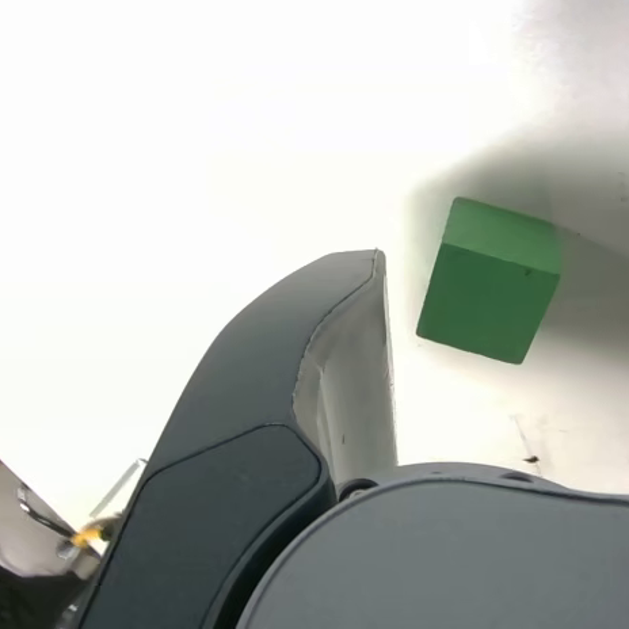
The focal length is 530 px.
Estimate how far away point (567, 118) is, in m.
0.18
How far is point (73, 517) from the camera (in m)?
0.42
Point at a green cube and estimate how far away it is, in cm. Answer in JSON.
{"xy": [495, 277], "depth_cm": 17.3}
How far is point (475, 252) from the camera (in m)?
0.17
